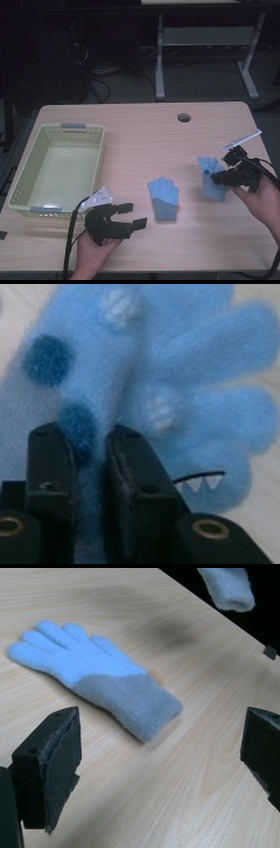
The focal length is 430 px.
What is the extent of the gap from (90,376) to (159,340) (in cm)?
1.9

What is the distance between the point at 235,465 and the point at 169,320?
37mm

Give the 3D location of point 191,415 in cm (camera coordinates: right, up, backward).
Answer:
(1.1, 0.2, -10.4)

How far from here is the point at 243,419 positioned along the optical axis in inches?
4.24

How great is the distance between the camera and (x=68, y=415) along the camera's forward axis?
89mm

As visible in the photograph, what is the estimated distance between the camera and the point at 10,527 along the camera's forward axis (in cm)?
6.7

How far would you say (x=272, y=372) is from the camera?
9.04 inches

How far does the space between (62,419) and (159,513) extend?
0.093 feet

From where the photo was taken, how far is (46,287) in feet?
0.745

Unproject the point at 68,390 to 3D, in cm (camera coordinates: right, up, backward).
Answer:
(-1.5, 0.7, -8.8)

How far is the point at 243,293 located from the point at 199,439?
0.156 meters

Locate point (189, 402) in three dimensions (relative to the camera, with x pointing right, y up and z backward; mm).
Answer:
(11, 5, -104)

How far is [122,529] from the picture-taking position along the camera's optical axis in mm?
79

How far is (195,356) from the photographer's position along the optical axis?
0.335 feet

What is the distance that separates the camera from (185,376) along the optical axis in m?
0.102

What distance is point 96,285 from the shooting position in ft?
0.296

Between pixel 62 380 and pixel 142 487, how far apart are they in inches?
1.10

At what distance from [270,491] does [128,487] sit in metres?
0.151
